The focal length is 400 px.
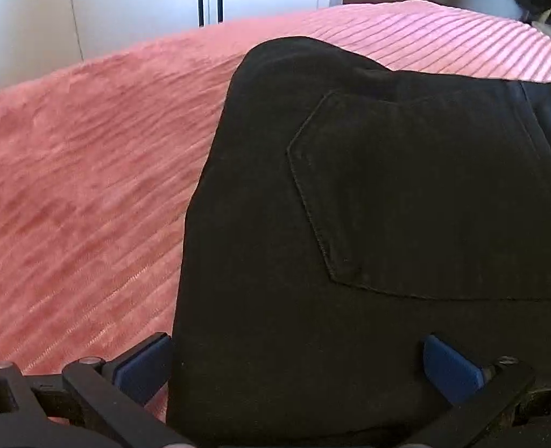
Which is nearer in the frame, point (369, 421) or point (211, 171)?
point (369, 421)

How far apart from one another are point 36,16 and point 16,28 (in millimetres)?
65

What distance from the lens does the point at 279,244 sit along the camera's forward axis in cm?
16.8

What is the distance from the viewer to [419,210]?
0.584 feet

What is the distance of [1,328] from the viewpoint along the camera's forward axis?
0.576 feet

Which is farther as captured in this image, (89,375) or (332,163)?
(332,163)

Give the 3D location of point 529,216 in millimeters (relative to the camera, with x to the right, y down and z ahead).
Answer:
(124, -5, 173)

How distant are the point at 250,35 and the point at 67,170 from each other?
0.252 metres

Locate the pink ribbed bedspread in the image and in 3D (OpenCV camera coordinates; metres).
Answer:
[23,200], at (-0.167, -0.018, 0.234)

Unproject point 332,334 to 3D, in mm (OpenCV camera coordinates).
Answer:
(21, 41, 146)

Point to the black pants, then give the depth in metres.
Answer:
(400, 222), 0.174 metres

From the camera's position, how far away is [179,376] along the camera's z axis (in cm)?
13.6

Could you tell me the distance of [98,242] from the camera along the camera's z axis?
0.213 m

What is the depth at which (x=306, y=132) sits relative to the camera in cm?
20.4

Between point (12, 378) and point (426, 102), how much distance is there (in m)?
0.243

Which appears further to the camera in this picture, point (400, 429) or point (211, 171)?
point (211, 171)

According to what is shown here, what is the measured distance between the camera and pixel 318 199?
0.589ft

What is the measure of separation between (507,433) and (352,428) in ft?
0.246

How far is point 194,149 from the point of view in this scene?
0.860 feet
